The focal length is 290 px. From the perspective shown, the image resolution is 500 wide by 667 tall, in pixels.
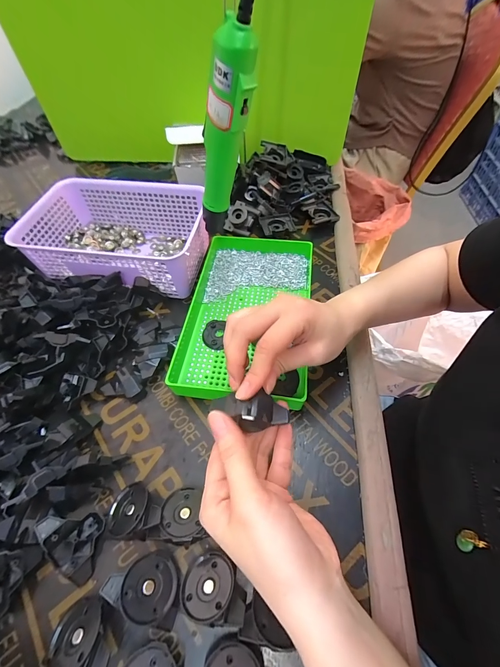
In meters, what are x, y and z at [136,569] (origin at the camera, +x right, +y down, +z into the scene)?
(-0.089, 0.187, 0.229)

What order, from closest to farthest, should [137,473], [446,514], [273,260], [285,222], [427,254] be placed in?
[446,514], [137,473], [427,254], [273,260], [285,222]

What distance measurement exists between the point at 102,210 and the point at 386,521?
1.814 ft

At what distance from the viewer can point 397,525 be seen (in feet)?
0.822

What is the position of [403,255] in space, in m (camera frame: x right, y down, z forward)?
(1.147, -0.582, 2.159)

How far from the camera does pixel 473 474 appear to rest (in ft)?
0.700

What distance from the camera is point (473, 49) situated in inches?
33.45

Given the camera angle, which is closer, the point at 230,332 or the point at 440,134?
the point at 230,332

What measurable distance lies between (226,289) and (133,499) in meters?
0.262

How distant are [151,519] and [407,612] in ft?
0.686

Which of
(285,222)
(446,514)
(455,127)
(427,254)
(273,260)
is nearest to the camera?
(446,514)

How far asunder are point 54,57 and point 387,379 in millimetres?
847

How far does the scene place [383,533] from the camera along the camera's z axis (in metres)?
0.247

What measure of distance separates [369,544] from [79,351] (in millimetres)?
358

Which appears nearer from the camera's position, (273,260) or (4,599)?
(4,599)

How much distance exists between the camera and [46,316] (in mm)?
327

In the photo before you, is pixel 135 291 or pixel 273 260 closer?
pixel 135 291

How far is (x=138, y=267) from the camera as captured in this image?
0.365 metres

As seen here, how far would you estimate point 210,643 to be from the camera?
22.2 cm

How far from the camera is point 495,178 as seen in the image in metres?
1.669

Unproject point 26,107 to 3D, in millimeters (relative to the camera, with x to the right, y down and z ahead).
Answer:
(-621, -628, 806)

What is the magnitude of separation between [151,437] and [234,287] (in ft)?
0.703

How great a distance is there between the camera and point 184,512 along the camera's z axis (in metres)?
0.254
